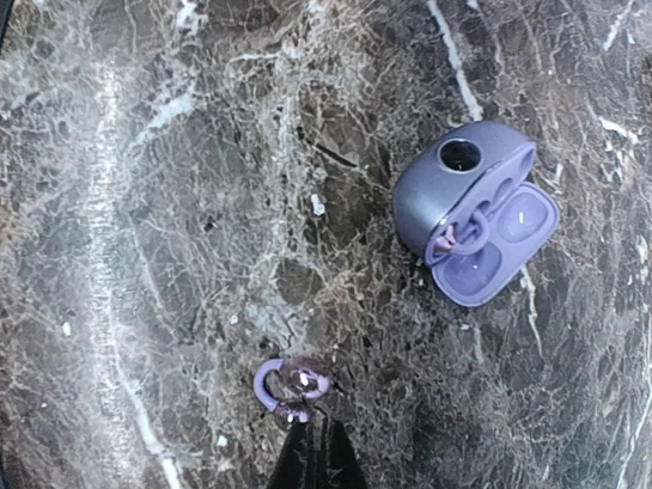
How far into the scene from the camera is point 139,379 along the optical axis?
134 millimetres

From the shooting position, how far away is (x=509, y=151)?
0.433 feet

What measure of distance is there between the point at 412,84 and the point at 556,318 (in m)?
0.128

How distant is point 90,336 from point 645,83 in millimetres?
338

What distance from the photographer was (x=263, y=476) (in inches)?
5.59

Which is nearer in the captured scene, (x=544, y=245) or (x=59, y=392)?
(x=59, y=392)

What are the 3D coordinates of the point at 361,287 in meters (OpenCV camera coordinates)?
(0.013, 0.016, 0.153)

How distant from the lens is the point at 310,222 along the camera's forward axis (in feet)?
0.490

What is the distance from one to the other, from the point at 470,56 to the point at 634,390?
0.696 feet

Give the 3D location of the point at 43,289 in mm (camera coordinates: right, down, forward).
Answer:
(-104, 18, 126)

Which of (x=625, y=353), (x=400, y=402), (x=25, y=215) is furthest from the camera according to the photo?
(x=625, y=353)

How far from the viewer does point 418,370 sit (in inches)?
6.18

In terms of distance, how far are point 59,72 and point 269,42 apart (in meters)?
0.087

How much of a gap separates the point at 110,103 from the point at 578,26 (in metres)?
0.250

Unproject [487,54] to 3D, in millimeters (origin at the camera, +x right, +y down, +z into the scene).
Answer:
(78, -90, 171)

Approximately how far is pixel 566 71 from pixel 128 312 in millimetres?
238

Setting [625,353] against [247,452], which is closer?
[247,452]

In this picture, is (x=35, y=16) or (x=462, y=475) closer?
(x=35, y=16)

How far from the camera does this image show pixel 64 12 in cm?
12.9

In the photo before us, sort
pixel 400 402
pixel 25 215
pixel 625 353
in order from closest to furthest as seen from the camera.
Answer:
1. pixel 25 215
2. pixel 400 402
3. pixel 625 353

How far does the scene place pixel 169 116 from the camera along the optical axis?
139mm

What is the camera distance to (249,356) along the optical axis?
0.468 feet

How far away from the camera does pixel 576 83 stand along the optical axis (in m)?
0.184
